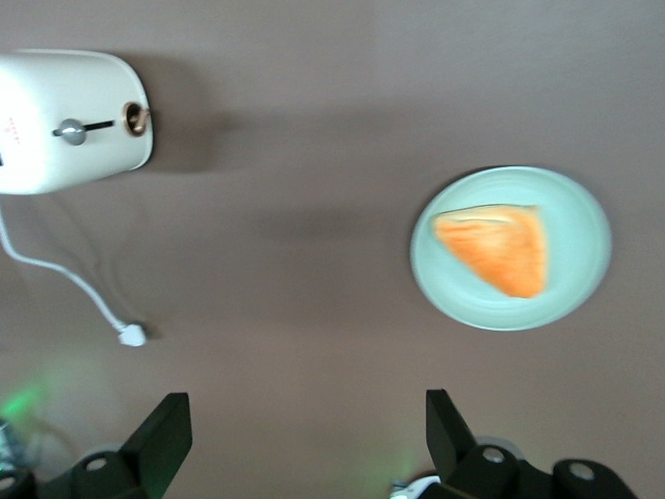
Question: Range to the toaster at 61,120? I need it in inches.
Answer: That's 14.7 inches.

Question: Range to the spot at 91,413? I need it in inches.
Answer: That's 31.1 inches.

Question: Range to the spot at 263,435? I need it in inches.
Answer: That's 27.4 inches.

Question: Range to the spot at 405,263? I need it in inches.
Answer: That's 19.7 inches.

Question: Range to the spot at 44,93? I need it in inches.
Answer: That's 14.2 inches.

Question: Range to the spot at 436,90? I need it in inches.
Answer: That's 16.3 inches.

